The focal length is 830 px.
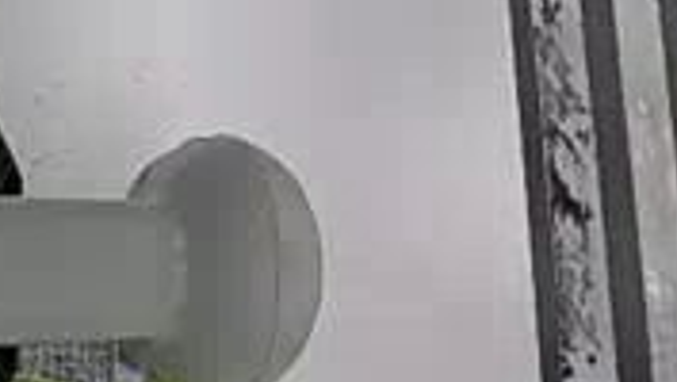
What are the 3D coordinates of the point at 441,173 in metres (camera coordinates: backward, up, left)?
(-0.512, 0.009, -0.061)

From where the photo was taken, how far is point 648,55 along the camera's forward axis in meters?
3.520

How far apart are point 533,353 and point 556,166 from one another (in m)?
2.107

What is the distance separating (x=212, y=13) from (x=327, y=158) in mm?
93

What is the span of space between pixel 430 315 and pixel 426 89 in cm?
14.0

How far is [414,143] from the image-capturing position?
0.496 m

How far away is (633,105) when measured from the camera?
3242 millimetres

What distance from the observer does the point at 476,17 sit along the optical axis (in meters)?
0.593

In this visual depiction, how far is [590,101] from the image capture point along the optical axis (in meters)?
2.911

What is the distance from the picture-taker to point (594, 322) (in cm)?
260.6

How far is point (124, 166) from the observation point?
326 mm

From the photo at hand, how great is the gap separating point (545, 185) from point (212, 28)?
2210mm

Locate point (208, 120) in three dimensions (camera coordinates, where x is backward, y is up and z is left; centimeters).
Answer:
(-36.7, 3.1, 5.8)

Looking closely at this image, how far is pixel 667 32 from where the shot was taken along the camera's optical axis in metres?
3.784

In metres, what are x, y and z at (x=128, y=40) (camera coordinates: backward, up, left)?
(-0.341, 0.061, 0.087)

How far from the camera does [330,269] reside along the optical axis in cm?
41.0
